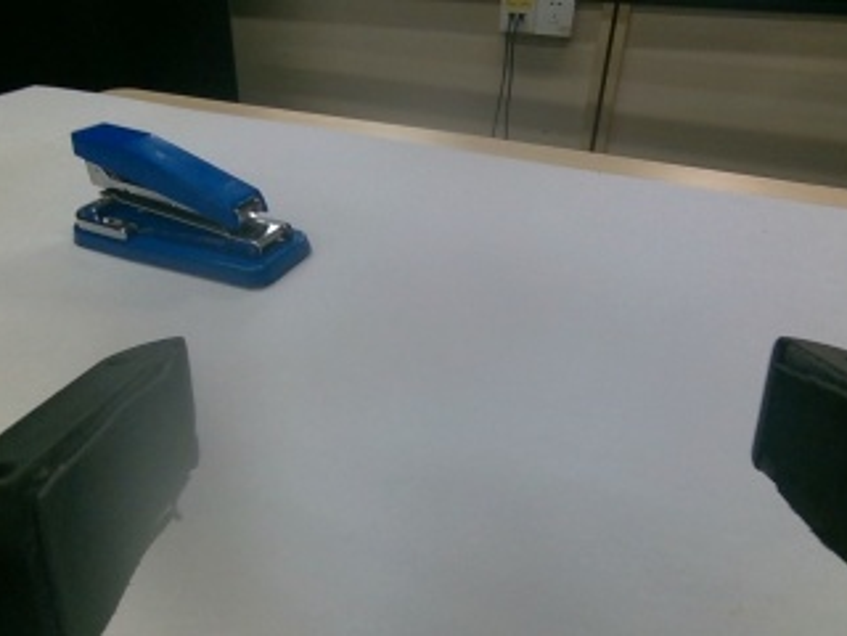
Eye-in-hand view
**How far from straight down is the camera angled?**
55°

